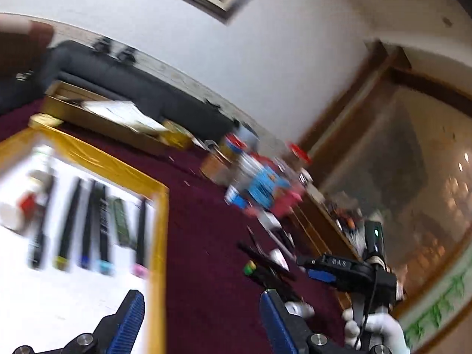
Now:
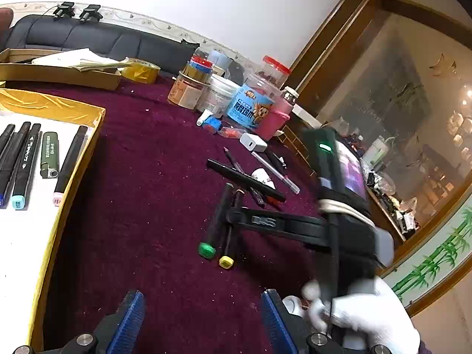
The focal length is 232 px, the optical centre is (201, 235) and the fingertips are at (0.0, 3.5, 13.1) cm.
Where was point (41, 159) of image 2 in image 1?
[116, 226]
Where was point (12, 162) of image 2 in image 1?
[87, 222]
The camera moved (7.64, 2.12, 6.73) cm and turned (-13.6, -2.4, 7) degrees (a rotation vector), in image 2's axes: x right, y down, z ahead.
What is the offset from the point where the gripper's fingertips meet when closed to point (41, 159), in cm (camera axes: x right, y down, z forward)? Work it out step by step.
In image 1: (116, 226)
Lens distortion: too large to triangulate
Estimated depth: about 19.3 cm
Right of the camera: about -17.1 cm
Down from the camera: about -8.1 cm
From the fingertips = (right, down, depth) - fingertips = (-17.1, -8.1, 19.3) - (0.0, 3.5, 13.1) = (-17.1, -11.6, 6.2) cm
Would the fingertips close on that exact spot? no
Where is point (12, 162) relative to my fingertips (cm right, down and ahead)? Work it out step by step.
In image 1: (87, 222)
Lens distortion: too large to triangulate
Estimated depth: about 16.5 cm
Right of the camera: about -18.9 cm
Down from the camera: about -7.2 cm
From the fingertips = (right, down, depth) - fingertips = (-18.9, -7.2, 16.5) - (0.0, 3.5, 13.1) = (-18.9, -10.7, 3.4) cm
Would the fingertips close on that exact spot? no
